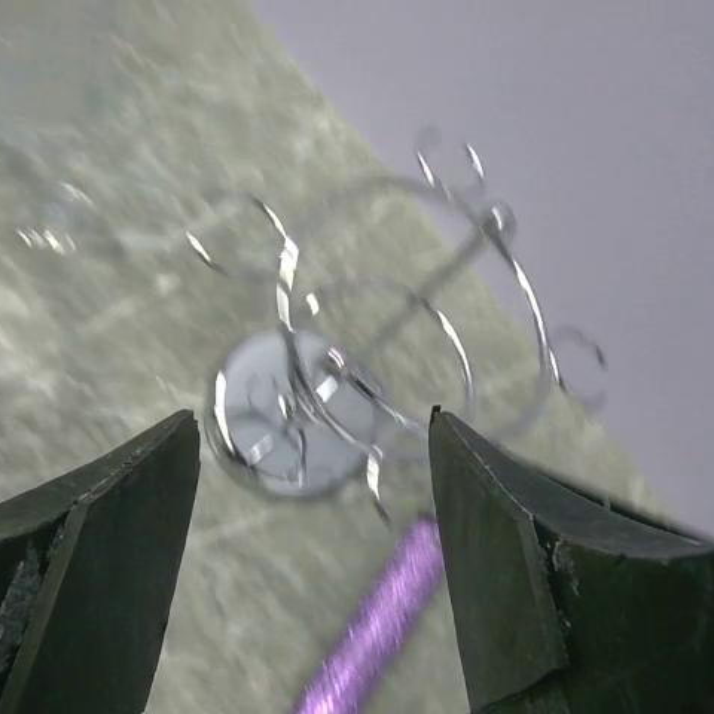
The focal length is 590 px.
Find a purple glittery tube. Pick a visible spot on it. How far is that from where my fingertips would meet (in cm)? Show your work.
Where the fingertips would meet: at (313, 426), depth ~ 14.9 cm
Purple glittery tube: at (368, 647), depth ~ 41.7 cm
Forward = object depth - fingertip depth = 41.7 - 14.9 = 26.8 cm
Right of the fingertips ~ 2.9 cm
Down from the fingertips ~ 19.2 cm
Straight-line distance = sqrt(forward**2 + right**2 + down**2) = sqrt(26.8**2 + 2.9**2 + 19.2**2) = 33.1 cm
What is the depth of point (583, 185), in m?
0.508
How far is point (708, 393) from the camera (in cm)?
52.3
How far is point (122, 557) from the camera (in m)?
0.099
